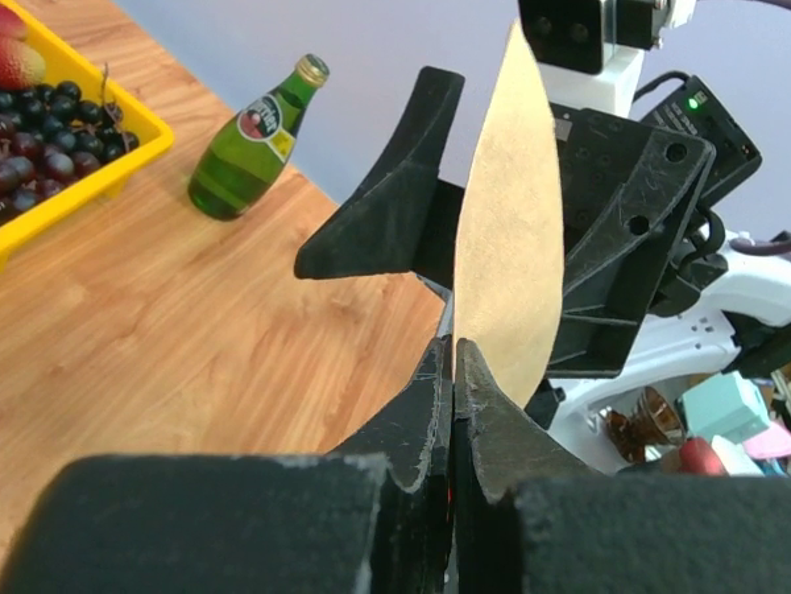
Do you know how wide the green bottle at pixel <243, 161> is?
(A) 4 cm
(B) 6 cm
B
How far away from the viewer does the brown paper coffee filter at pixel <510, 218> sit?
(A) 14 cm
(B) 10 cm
A
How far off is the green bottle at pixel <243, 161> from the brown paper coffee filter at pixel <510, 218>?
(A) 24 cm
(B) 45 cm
B
